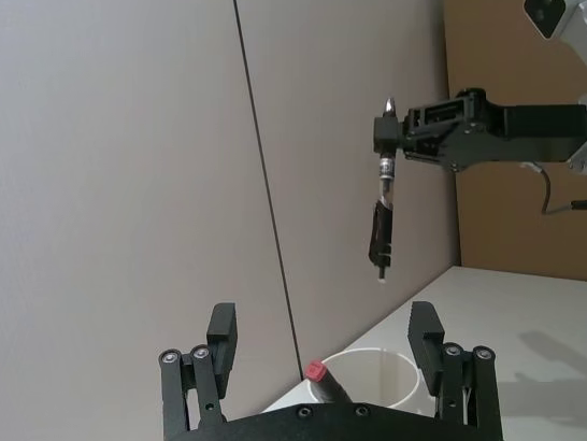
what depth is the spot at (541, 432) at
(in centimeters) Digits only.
38
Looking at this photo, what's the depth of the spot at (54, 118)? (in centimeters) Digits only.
33
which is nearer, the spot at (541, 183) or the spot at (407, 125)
spot at (407, 125)
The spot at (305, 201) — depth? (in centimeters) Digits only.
53
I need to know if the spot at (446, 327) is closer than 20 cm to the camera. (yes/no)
No
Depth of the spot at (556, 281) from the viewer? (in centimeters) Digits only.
68
